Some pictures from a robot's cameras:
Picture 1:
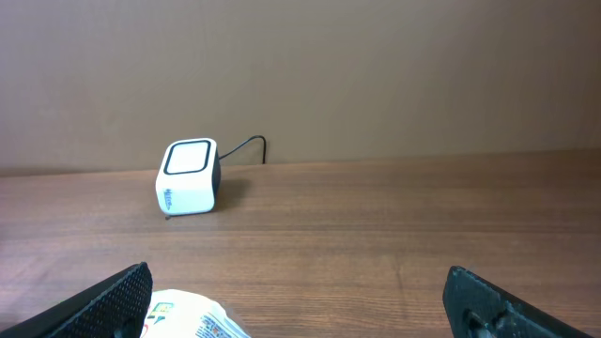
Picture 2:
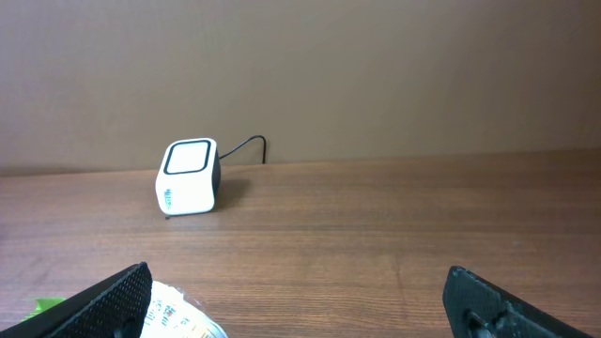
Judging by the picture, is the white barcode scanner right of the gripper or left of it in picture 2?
left
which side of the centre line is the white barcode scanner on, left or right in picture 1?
left
